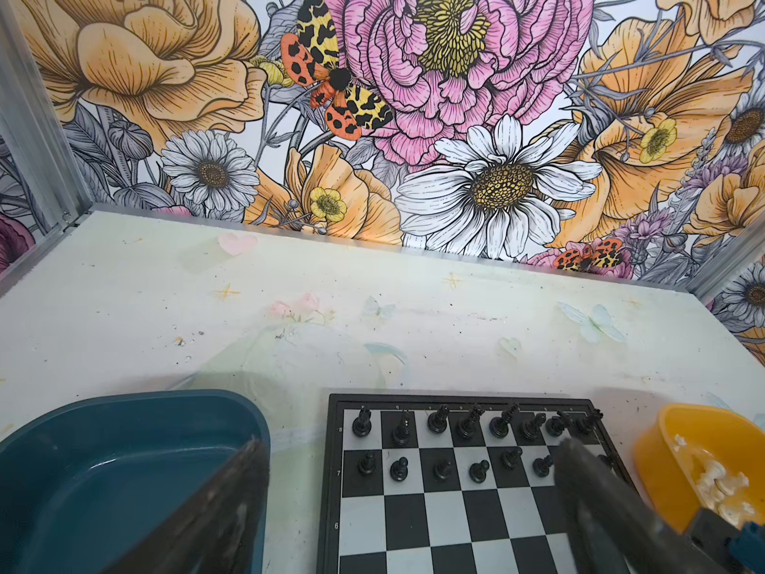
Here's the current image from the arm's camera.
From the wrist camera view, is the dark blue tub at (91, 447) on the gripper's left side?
Yes.
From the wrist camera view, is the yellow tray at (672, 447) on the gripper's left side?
No.
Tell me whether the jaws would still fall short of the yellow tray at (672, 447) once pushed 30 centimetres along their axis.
No.
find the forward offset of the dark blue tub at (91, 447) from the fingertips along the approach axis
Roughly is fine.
11 centimetres.
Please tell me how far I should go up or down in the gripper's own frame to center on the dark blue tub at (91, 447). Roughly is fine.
13 centimetres down.
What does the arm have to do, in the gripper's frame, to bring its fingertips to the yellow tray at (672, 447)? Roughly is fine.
26 centimetres right; 20 centimetres down; 15 centimetres forward.
